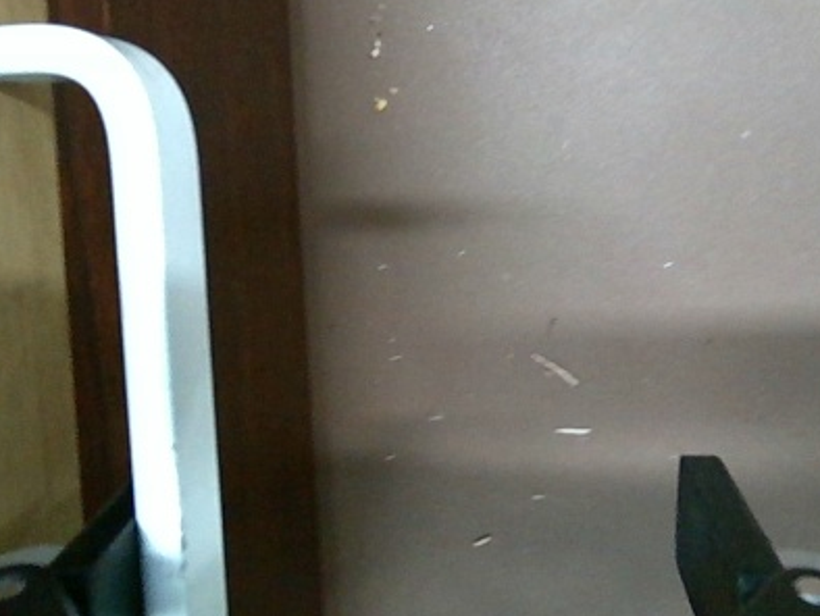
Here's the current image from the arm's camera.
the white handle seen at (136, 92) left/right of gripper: left
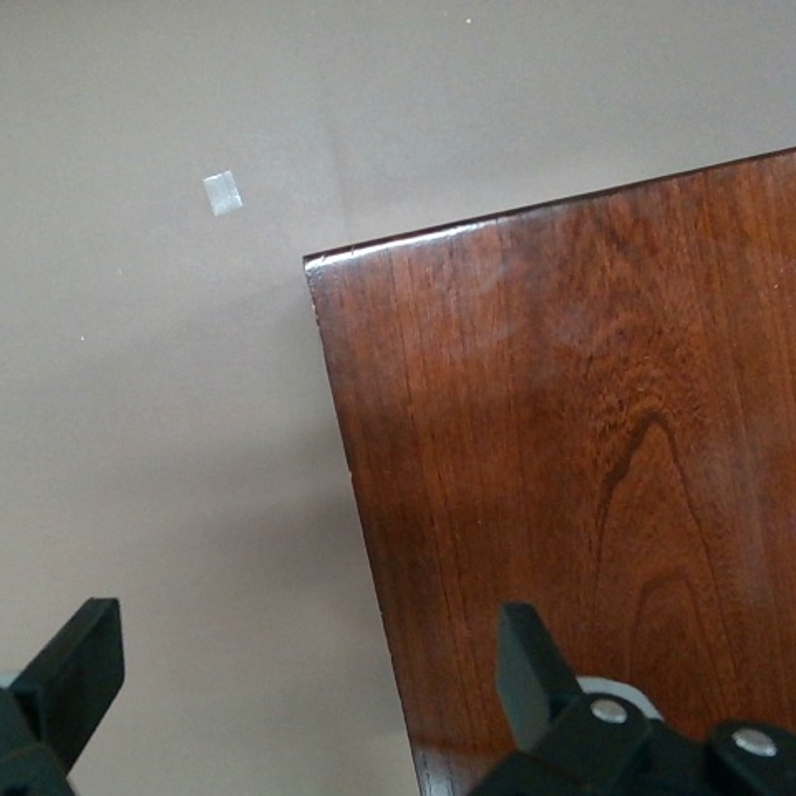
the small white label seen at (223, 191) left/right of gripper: left
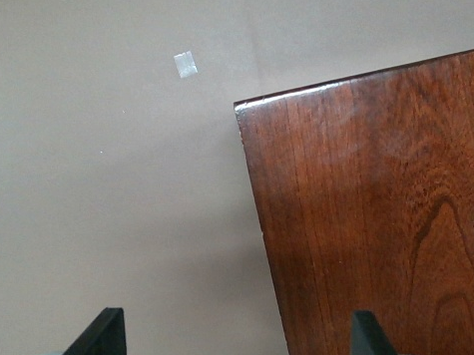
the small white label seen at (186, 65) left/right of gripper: left
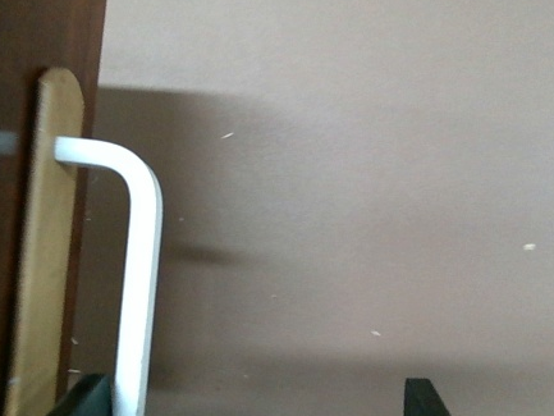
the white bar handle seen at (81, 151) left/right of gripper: left
